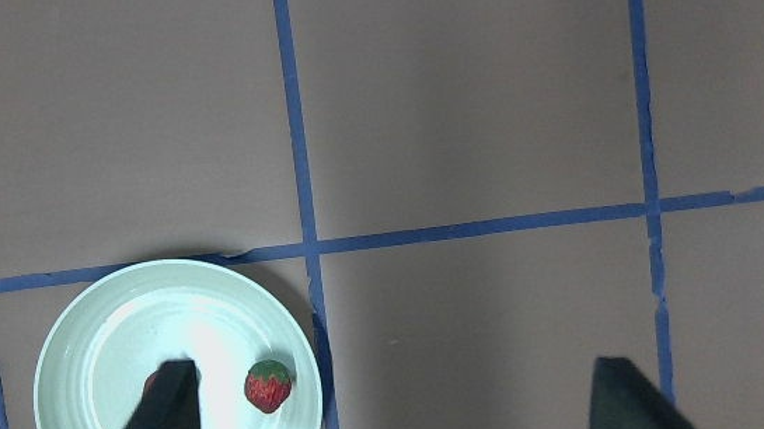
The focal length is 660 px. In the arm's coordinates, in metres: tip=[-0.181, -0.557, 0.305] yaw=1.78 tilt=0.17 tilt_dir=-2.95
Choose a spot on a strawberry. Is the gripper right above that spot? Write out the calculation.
Strawberry: at (268, 383)
Going straight down, the gripper lands at: (372, 260)
Gap right in the image ≈ -0.071 m
Gap up in the image ≈ -0.078 m
Image right, in the arm's axes = (cos(yaw), sin(yaw)) = (cos(1.78), sin(1.78)) = (-0.208, 0.978)
Image up, in the arm's axes = (-sin(yaw), cos(yaw)) = (-0.978, -0.208)
Move = gap right · image right + gap up · image up = -0.071 · (-0.208, 0.978) + (-0.078) · (-0.978, -0.208) = (0.091, -0.053) m
Goal = tip + move = (-0.181, -0.557) + (0.091, -0.053) = (-0.090, -0.610) m
Length of the move = √(0.091² + (-0.053)²) = 0.105 m
Lined up (within 0.02 m)? 0.105 ≥ 0.02, so no
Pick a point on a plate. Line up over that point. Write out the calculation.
Plate: at (153, 313)
Going straight down, the gripper lands at: (372, 260)
Gap right in the image ≈ -0.153 m
Gap up in the image ≈ -0.034 m
Image right, in the arm's axes = (cos(yaw), sin(yaw)) = (cos(1.78), sin(1.78)) = (-0.208, 0.978)
Image up, in the arm's axes = (-sin(yaw), cos(yaw)) = (-0.978, -0.208)
Move = gap right · image right + gap up · image up = -0.153 · (-0.208, 0.978) + (-0.034) · (-0.978, -0.208) = (0.065, -0.143) m
Goal = tip + move = (-0.181, -0.557) + (0.065, -0.143) = (-0.116, -0.700) m
Length of the move = √(0.065² + (-0.143)²) = 0.157 m
Lined up before the move (within 0.02 m)? 0.157 ≥ 0.02, so no
